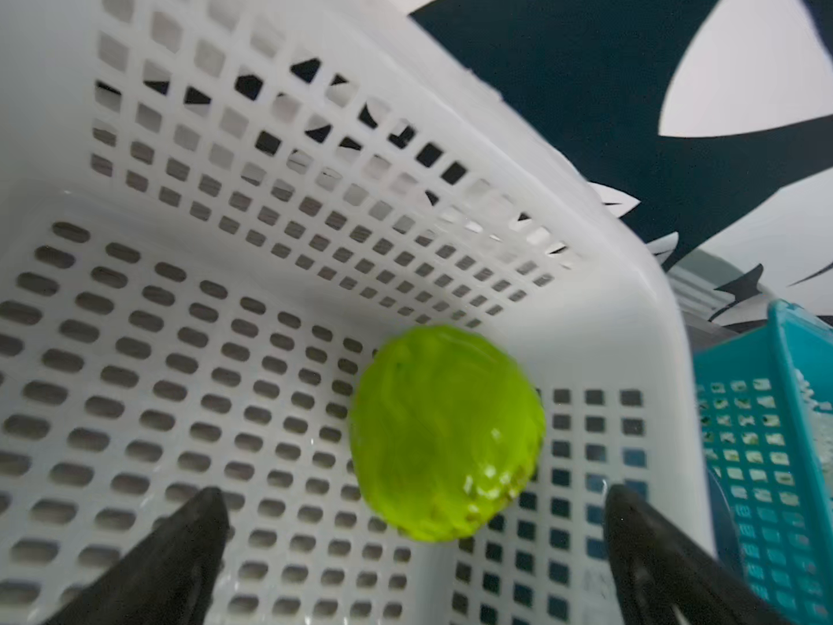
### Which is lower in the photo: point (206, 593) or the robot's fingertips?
point (206, 593)

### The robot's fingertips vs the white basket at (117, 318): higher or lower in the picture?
lower

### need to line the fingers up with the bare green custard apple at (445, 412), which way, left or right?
right

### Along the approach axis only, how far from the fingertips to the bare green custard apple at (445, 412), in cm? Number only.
3.5

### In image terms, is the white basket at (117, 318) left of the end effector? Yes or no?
yes

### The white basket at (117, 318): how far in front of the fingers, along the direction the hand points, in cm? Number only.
5.3

